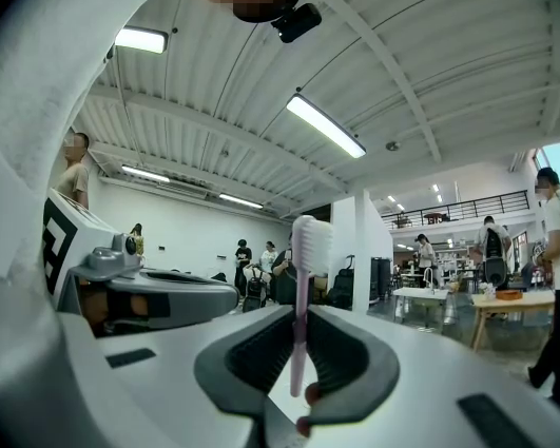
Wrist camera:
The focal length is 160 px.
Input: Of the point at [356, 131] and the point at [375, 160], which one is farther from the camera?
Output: The point at [375, 160].
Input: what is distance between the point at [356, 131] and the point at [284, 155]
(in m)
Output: 1.0 metres.
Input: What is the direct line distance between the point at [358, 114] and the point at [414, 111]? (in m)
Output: 0.7 metres.
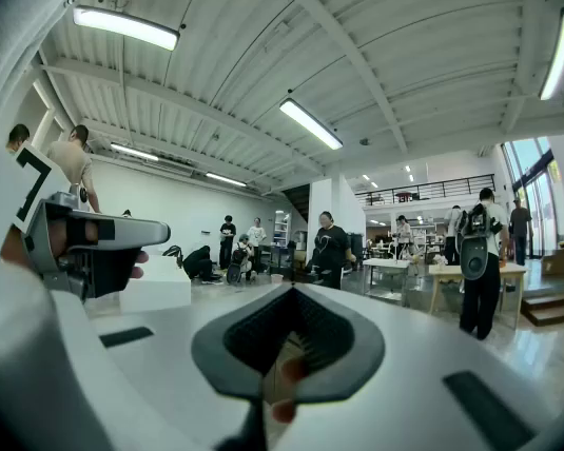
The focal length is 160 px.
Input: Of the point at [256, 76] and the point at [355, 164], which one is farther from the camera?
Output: The point at [355, 164].
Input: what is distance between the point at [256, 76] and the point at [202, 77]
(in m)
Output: 0.6 metres.
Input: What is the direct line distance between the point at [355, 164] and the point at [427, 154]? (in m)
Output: 1.3 metres.
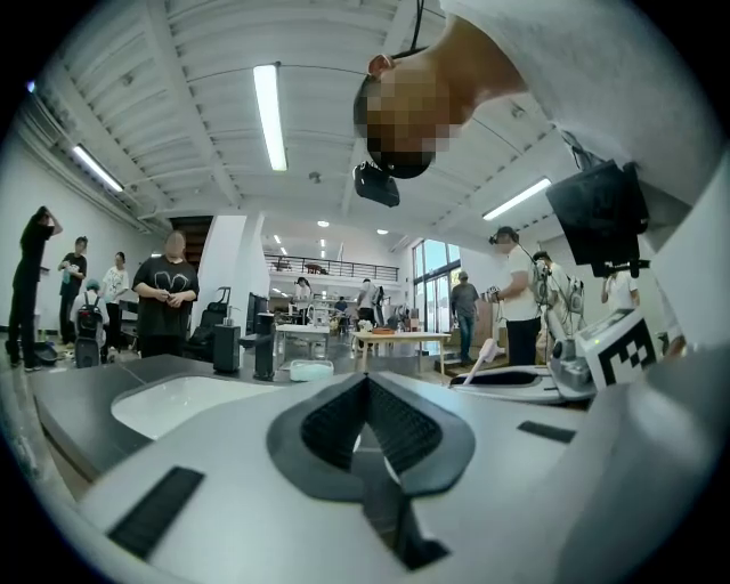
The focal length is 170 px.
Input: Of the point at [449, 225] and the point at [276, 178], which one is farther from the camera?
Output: The point at [449, 225].
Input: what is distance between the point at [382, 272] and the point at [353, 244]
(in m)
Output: 1.0 metres.
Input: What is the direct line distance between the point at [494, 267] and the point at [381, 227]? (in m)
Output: 2.7 metres.
